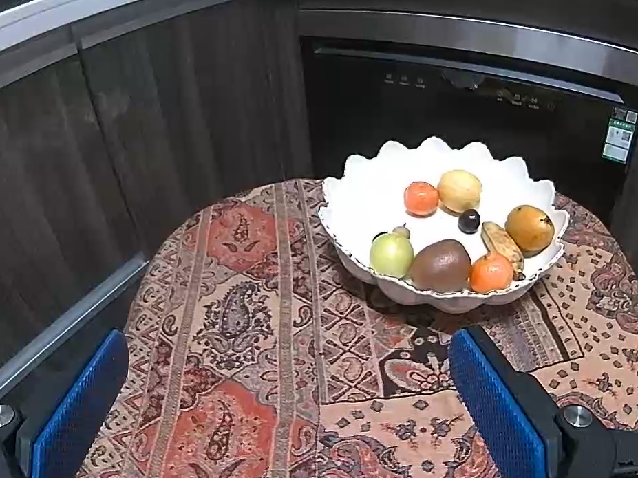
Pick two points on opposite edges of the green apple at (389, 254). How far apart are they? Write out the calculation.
Physical span ≈ 4.6 cm
Edges: (370, 250), (413, 259)
Span in the image = √((413 − 370)² + (259 − 250)²) = 44 px
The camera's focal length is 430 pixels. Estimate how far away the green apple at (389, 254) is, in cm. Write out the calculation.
Depth = focal length × physical span ÷ span in the image = 430 × 4.6 ÷ 44 = 45.0 cm
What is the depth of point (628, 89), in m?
0.445
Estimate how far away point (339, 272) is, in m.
0.477
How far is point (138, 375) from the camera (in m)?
0.379
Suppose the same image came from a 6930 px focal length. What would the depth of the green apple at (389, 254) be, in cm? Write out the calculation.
Depth = focal length × physical span ÷ span in the image = 6930 × 4.6 ÷ 44 = 724.5 cm
